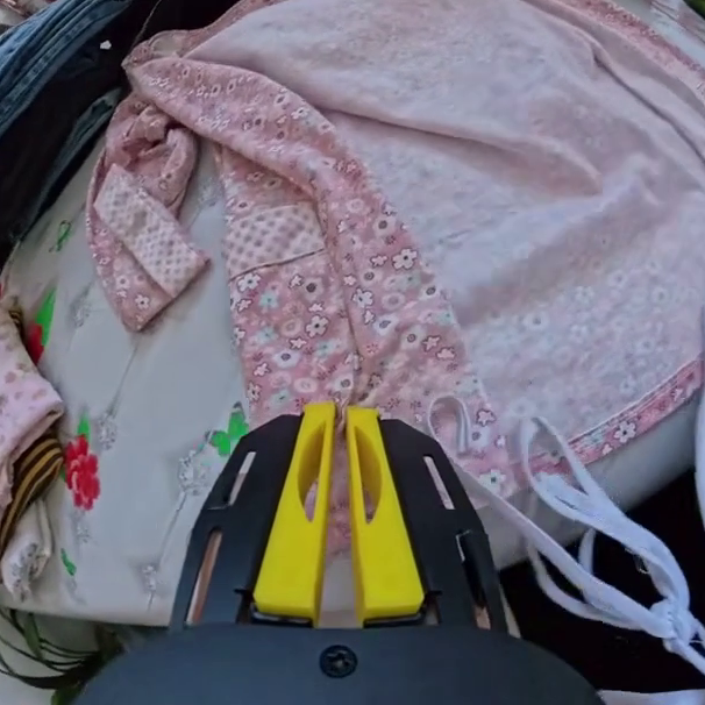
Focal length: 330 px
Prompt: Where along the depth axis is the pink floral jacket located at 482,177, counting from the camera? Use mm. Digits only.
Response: 197

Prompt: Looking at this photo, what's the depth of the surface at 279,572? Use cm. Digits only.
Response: 5.9

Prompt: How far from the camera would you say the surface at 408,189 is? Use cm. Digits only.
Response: 20.7

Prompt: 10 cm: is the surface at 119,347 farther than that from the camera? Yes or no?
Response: Yes

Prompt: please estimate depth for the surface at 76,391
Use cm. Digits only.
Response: 28.6

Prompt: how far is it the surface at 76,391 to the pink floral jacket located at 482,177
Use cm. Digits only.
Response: 42.9

